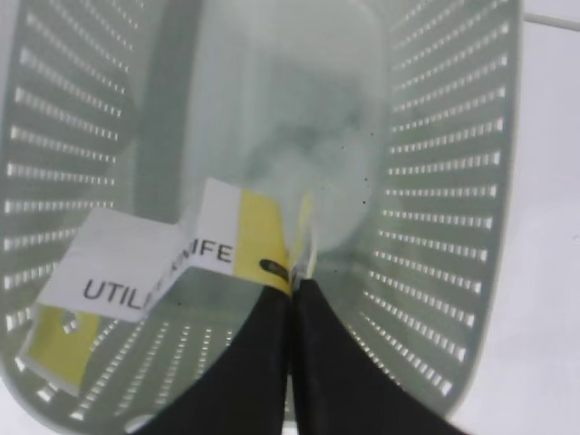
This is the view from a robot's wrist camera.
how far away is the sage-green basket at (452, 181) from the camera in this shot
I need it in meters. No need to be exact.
0.18 m.
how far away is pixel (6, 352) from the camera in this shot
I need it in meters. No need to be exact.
0.13 m.
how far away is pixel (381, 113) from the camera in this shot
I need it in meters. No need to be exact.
0.24 m.
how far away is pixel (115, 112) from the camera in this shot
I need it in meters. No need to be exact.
0.21 m.
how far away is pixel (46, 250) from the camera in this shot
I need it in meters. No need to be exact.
0.16 m.
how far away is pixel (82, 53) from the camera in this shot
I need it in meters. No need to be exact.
0.17 m.
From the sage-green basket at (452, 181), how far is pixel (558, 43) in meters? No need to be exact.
0.13 m.
